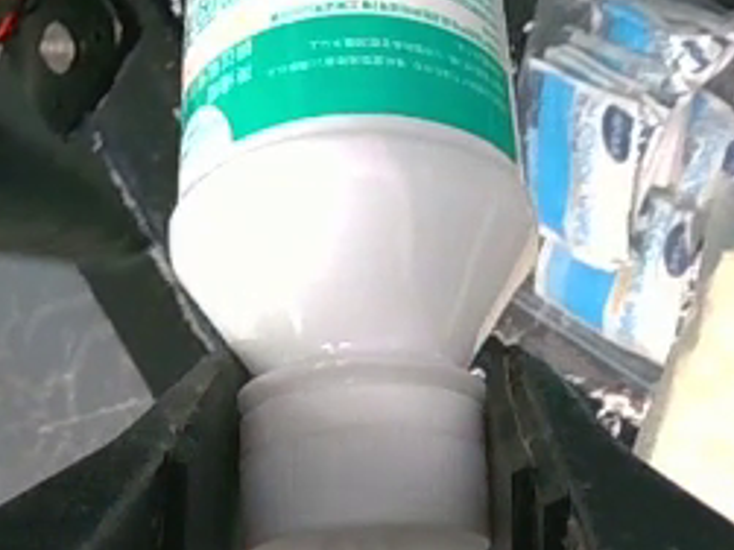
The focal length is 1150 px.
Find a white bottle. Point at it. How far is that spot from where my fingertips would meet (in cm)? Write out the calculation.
Where the fingertips would meet: at (371, 375), depth: about 14.9 cm
White bottle: at (352, 220), depth: about 12.7 cm
Ahead = object depth - fingertip depth = 12.7 - 14.9 = -2.2 cm
Right of the fingertips: about -0.1 cm
Down from the fingertips: about -1.9 cm
Distance = sqrt(ahead^2 + right^2 + down^2) = sqrt((-2.2)^2 + (-0.1)^2 + (-1.9)^2) = 2.9 cm
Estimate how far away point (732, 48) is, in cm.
27.6
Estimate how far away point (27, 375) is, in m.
0.537
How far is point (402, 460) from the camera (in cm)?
12.1
